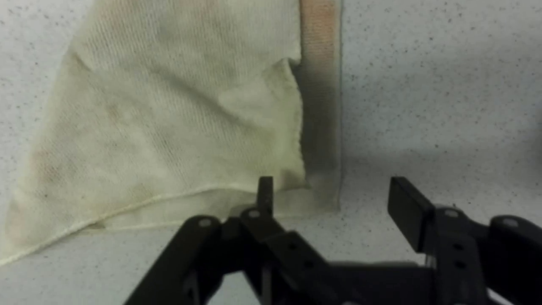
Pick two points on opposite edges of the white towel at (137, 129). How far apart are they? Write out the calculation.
Physical size ≈ 17.8 cm
Edge pixels: (36, 133), (302, 124)
Size in pixels = √((302 - 36)² + (133 - 124)²) = 266 px
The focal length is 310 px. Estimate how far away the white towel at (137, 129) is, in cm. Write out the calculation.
Distance = focal length · physical size / size in pixels = 310 · 17.8 / 266 = 20.7 cm
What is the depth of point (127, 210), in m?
0.24
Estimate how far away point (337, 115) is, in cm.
21.4
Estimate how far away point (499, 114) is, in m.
0.22
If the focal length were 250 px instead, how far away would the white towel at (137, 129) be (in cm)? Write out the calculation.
Distance = focal length · physical size / size in pixels = 250 · 17.8 / 266 = 16.7 cm
